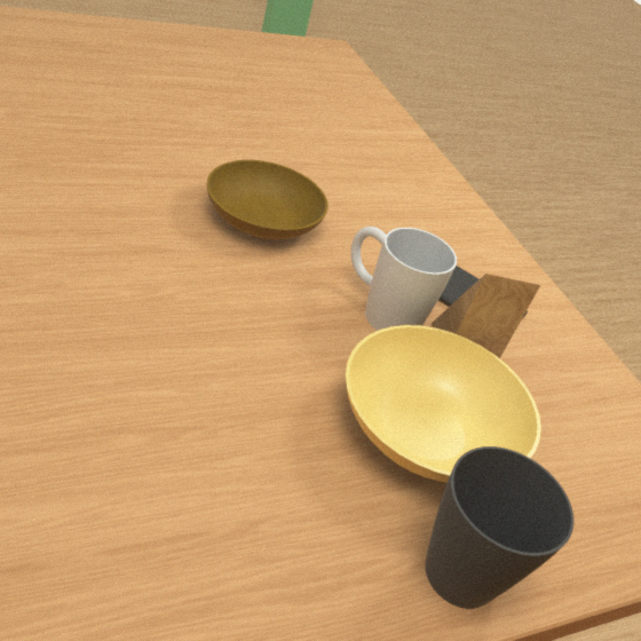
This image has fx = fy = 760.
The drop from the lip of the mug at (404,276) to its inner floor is 0.085 m.
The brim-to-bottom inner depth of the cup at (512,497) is 0.089 m.
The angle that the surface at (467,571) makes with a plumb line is 9°.
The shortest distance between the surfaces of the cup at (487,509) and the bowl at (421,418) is 0.015 m.
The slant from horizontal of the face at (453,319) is 90°.
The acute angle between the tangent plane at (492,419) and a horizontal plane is 40°.
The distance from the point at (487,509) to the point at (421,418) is 0.123 m.
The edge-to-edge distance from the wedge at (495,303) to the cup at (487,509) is 0.176 m.
